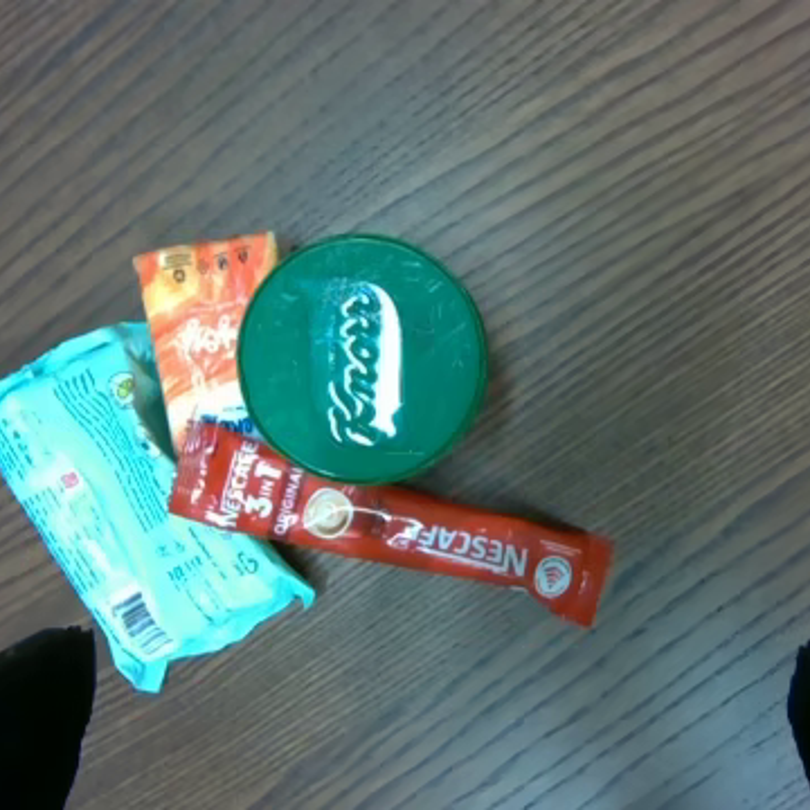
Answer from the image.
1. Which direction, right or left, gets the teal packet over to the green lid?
Right.
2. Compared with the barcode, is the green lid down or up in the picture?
Up.
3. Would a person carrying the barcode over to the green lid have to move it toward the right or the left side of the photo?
Right.
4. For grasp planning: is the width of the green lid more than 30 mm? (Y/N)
Y.
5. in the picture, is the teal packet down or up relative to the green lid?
Down.
